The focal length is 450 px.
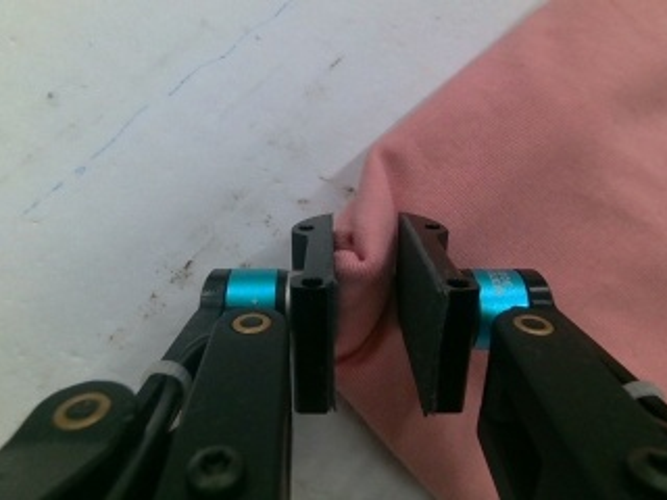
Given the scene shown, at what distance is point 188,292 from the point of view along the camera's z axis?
0.348ft

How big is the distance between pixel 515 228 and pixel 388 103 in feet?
0.172

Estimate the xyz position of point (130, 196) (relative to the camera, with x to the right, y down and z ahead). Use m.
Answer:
(-0.051, -0.013, 0.112)

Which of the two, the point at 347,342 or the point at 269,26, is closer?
the point at 347,342

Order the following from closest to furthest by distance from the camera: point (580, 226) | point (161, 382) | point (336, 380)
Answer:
point (161, 382), point (336, 380), point (580, 226)

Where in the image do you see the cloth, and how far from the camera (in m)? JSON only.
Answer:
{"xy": [611, 157], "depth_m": 0.130}

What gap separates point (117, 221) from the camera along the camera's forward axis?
0.357 feet

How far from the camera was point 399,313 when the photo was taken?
0.324 feet

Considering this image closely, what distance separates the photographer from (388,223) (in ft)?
0.339

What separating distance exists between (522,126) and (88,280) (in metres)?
0.121

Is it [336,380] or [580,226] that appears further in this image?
[580,226]

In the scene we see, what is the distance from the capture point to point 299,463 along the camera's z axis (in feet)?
0.320

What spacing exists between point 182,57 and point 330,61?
1.71 inches

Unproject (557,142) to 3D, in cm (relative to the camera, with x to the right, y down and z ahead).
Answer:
(6.3, -3.0, 12.9)

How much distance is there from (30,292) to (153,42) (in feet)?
0.254

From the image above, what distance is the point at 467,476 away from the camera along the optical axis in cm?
8.8

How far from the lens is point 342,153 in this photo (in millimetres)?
126

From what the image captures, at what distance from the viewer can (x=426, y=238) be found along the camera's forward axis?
9.1 centimetres
